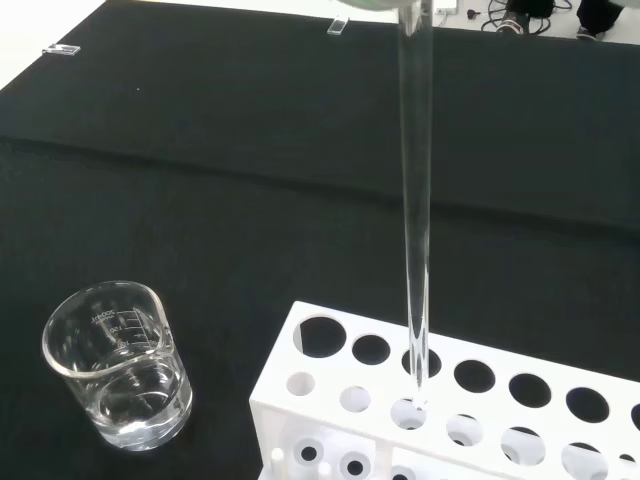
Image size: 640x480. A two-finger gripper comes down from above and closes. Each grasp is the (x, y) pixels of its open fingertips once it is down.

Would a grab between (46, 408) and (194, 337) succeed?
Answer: Yes

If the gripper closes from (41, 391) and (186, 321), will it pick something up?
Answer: Yes

